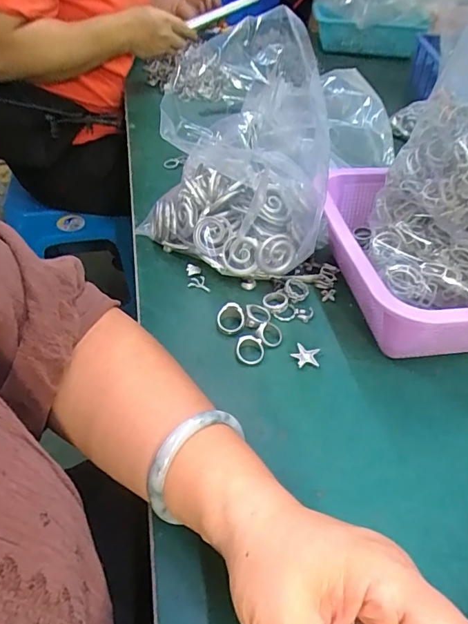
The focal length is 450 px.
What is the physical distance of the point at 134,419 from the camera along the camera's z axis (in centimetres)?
26.0

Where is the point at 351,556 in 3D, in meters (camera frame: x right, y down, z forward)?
(0.047, 0.099, 0.181)

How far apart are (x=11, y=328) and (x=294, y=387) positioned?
20.8 cm

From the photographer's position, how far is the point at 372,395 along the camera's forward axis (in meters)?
0.358

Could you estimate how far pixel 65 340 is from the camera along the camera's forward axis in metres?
0.275

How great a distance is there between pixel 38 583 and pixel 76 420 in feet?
0.360

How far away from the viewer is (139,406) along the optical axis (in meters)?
0.264

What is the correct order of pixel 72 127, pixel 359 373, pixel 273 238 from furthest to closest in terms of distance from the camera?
pixel 72 127, pixel 273 238, pixel 359 373

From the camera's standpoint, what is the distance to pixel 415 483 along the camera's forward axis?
1.004 ft

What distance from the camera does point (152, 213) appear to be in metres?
0.477

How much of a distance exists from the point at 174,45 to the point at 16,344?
64.3cm

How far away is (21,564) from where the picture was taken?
0.177 m

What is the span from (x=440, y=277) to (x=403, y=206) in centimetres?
7.4

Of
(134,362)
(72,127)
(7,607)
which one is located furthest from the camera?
(72,127)

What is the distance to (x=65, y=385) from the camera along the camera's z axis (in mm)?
279

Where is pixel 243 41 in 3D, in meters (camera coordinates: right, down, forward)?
(0.007, -0.201, 0.332)

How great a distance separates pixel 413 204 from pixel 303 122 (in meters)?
0.254

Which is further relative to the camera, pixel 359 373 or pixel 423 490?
pixel 359 373

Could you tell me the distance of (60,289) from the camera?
27.8 cm

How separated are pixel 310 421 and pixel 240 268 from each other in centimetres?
16.0

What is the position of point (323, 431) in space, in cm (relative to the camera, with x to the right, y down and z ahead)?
(6.6, 8.8, 33.1)

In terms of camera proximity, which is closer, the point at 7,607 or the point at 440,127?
the point at 7,607

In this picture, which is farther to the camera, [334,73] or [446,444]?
[334,73]
